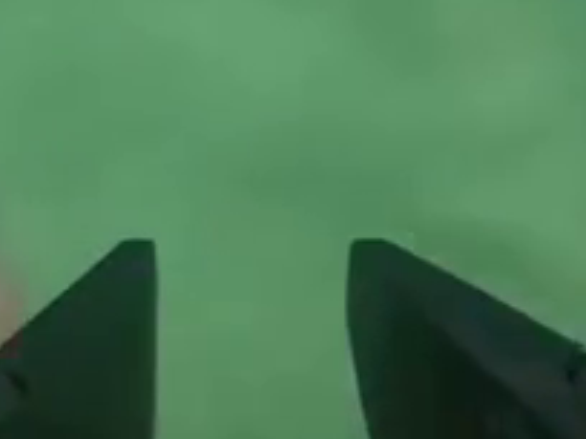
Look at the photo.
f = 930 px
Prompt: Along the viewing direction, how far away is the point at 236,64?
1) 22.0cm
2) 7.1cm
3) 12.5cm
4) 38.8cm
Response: 1

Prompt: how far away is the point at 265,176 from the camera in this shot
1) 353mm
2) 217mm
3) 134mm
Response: 2

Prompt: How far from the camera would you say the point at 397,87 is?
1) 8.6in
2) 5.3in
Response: 1

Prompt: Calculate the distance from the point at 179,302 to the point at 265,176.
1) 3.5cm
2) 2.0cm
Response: 1

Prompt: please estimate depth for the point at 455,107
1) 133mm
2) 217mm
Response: 2

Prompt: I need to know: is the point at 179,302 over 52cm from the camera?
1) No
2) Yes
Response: 1

